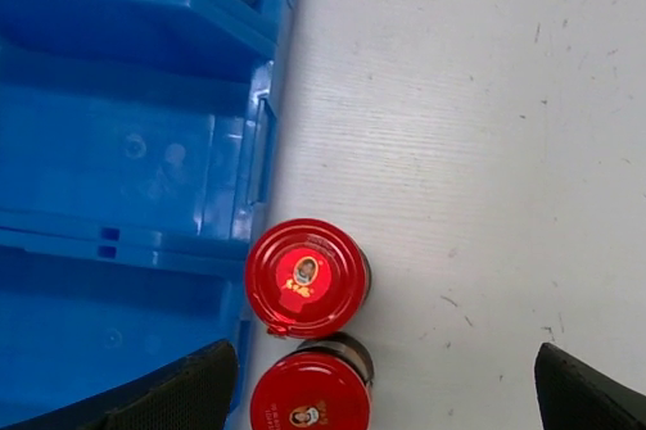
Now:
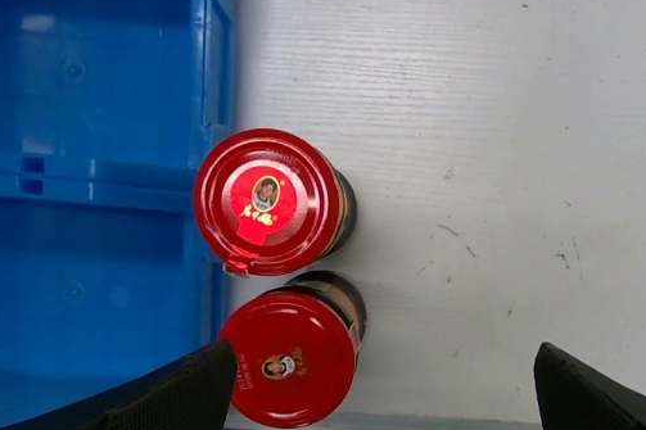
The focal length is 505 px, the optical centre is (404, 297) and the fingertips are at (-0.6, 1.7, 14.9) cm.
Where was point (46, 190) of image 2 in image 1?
[118, 255]
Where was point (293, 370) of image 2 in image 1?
[316, 420]
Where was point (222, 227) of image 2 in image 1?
[268, 297]
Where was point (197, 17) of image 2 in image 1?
[251, 116]
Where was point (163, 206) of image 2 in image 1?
[210, 271]
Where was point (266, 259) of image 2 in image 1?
[301, 325]
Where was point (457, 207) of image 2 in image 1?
[458, 281]
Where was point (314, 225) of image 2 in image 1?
[343, 298]
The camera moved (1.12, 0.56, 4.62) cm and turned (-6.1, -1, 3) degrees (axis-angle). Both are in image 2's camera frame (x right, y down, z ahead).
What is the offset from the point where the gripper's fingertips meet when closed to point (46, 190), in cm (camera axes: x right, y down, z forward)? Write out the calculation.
In image 1: (118, 255)
Lens distortion: small
Corrected for the turn = (118, 255) rotated by (6.1, 1, -3) degrees = (123, 216)
Disparity in x = 123 − 46 = 77 px
Pixels from centre = 123 − 404 = -281 px
Depth = (focal length × move right − pixels from centre × move ahead) ÷ disparity = (505 × 1.12 − (-281) × 4.62) ÷ 77 = (565.6 − (-1298.22)) ÷ 77 = 1863.82 ÷ 77 = 24.2 cm
Right of the camera ≈ -17.4 cm
Down from the camera ≈ -5.2 cm
Offset = (right, down, depth) − fingertips = (-17.4, -5.2, 24.2) − (-0.6, 1.7, 14.9) = (-16.8, -6.9, 9.3) cm
Between the fingers? no
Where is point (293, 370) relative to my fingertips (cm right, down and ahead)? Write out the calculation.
In image 1: (316, 420)
Lens distortion: small
Corrected for the turn = (316, 420) rotated by (6.1, 1, -3) degrees = (332, 368)
Disparity in x = 332 − 293 = 39 px
Pixels from centre = 332 − 404 = -72 px
Depth = (focal length × move right − pixels from centre × move ahead) ÷ disparity = (505 × 1.12 − (-72) × 4.62) ÷ 39 = (565.6 − (-332.64)) ÷ 39 = 898.24 ÷ 39 = 23.0 cm
Right of the camera = (x − centre x) × depth ÷ focal length = (293 − 404) × 23.0 ÷ 505 = -5.1 cm
Down from the camera = (y − centre y) × depth ÷ focal length = (370 − 297) × 23.0 ÷ 505 = 3.3 cm
Offset = (right, down, depth) − fingertips = (-5.1, 3.3, 23.0) − (-0.6, 1.7, 14.9) = (-4.5, 1.6, 8.1) cm
Between the fingers? no
